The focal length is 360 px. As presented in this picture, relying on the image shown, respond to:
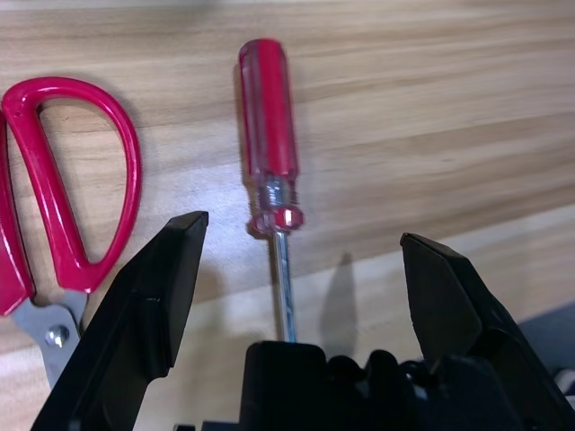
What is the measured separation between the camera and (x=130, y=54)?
16.0 centimetres

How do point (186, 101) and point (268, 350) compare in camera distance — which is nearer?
point (268, 350)

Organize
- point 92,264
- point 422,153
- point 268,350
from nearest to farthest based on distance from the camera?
1. point 268,350
2. point 92,264
3. point 422,153

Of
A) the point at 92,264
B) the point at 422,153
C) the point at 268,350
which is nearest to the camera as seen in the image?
the point at 268,350

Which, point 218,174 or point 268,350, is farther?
point 218,174

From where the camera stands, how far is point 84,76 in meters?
0.155

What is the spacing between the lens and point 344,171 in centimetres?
17.1

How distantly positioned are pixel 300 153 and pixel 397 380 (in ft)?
0.407

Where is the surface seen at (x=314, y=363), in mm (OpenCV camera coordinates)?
(6, 25, 62)

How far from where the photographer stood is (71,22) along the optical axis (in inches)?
6.17

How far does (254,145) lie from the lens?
0.148 metres

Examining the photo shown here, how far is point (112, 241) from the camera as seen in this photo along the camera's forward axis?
0.467ft

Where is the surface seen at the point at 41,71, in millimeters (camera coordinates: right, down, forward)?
(-104, -65, 151)

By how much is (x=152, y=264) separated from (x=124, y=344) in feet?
0.071

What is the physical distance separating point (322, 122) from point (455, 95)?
3.18 inches

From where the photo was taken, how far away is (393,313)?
0.165 metres

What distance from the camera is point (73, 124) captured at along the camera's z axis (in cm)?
15.0

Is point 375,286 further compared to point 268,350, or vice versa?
point 375,286

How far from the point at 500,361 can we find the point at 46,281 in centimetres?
15.5

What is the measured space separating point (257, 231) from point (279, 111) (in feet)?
0.173

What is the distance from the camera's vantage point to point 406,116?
0.183 metres

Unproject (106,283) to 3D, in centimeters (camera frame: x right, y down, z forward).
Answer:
(-7.2, 2.6, 14.4)
